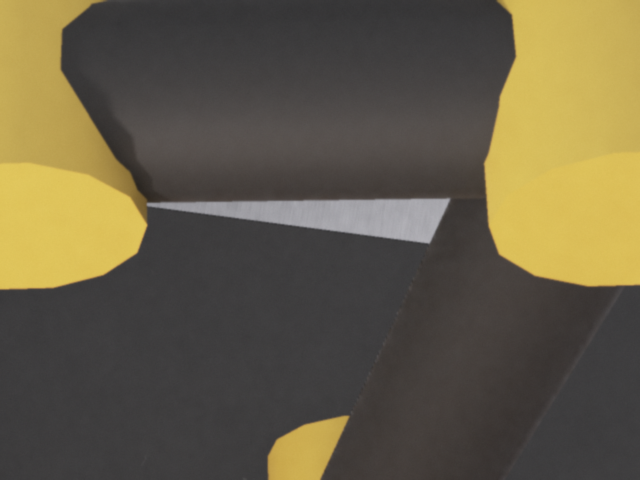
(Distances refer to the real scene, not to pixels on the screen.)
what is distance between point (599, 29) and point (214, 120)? approximately 151 mm
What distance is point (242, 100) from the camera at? approximately 1002 mm
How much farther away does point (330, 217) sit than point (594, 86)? approximately 1563 mm
